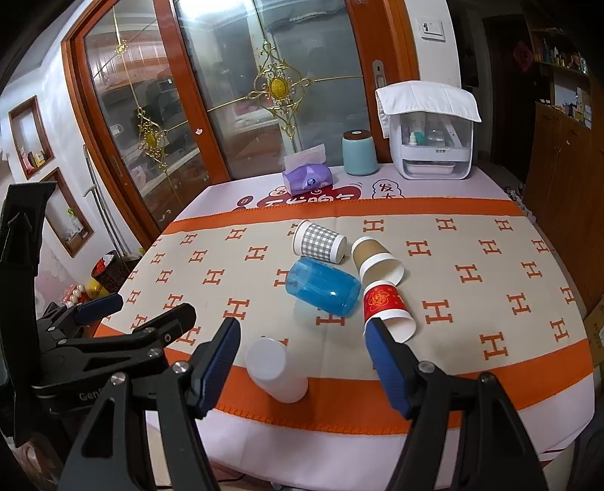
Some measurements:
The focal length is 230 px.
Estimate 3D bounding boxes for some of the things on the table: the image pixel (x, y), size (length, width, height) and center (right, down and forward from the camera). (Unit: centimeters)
- white plastic cup: [268, 363], [6.0, 4.8, 8.9], [-2.6, 15.7, 24.6] cm
- blue transparent cup: [330, 289], [10.6, 5.8, 6.1], [3.5, 7.2, 35.1] cm

